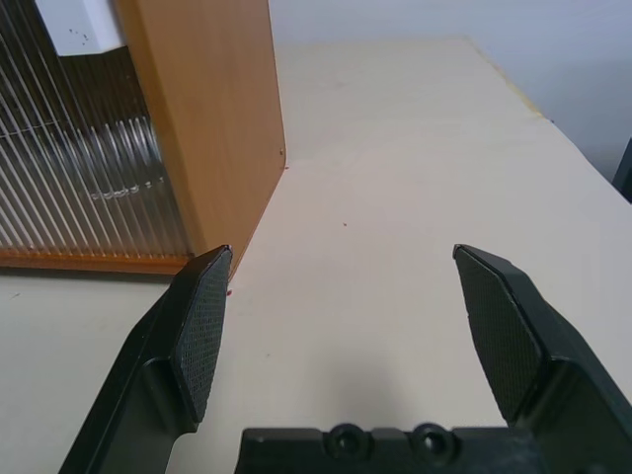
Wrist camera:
Between the spot at (346, 412) and the spot at (340, 271), the lens is nearest to the spot at (346, 412).
When the spot at (584, 350) and the spot at (361, 335) are compared by camera distance, the farther is the spot at (361, 335).
The 3D distance between the spot at (350, 318) and the spot at (322, 372) comes to 3.2 centimetres.
The spot at (46, 392) has a depth from the camera of 16.6 centimetres.
In this image, the depth of the spot at (350, 318) is roughly 18.6 centimetres.
